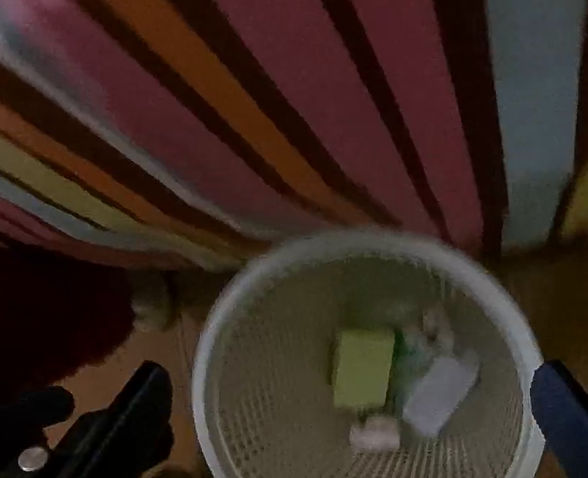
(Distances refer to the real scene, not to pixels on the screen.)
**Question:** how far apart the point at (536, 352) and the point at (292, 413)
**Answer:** The distance is about 251 mm.

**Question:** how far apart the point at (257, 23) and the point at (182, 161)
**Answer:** The distance is about 88 mm.

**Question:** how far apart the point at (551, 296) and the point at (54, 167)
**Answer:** The distance is about 482 mm.

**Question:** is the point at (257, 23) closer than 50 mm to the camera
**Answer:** Nope.

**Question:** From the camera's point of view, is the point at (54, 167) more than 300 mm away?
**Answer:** Nope.

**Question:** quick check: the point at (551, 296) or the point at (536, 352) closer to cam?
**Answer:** The point at (536, 352), it seems.

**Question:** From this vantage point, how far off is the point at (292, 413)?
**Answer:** 411 mm from the camera.

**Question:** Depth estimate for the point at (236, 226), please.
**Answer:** Estimated at 260 mm.

